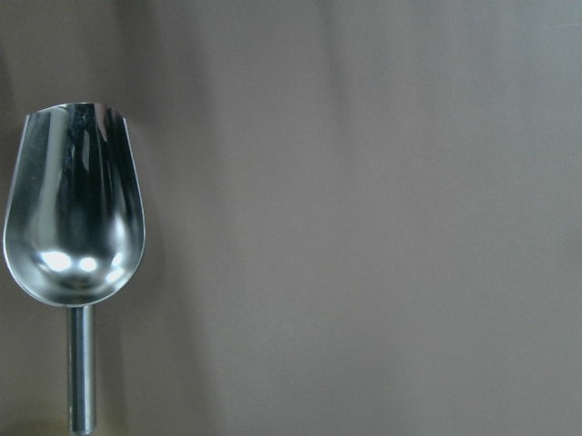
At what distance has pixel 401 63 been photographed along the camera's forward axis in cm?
32.4

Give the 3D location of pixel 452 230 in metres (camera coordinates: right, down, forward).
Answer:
(0.133, 0.011, 0.348)

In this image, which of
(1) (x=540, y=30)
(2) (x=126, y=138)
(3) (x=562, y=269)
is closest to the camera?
(2) (x=126, y=138)

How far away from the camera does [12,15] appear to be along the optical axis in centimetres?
29.8

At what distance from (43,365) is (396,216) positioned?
0.31 m

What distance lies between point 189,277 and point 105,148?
0.12 meters

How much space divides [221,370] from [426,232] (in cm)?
20.6

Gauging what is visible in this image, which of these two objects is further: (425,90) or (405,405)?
(405,405)

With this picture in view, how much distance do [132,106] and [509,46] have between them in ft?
0.96

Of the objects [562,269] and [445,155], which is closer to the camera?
[445,155]

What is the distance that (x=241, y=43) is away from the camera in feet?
1.03

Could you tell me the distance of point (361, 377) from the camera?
36.3 centimetres

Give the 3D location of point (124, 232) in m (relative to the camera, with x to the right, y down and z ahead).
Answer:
(-0.118, 0.011, 0.295)

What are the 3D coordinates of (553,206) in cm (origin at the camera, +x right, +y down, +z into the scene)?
(21.9, -0.8, 35.1)

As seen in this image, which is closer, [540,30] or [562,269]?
[540,30]

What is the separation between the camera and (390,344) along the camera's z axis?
0.36 m

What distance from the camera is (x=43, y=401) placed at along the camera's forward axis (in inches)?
13.33

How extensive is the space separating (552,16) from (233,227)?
299 millimetres

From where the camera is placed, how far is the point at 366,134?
0.33 meters

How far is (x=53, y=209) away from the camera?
11.09 inches

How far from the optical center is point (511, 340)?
1.208ft

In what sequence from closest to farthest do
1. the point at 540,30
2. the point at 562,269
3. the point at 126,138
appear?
the point at 126,138 → the point at 540,30 → the point at 562,269

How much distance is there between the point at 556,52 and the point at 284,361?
13.12 inches
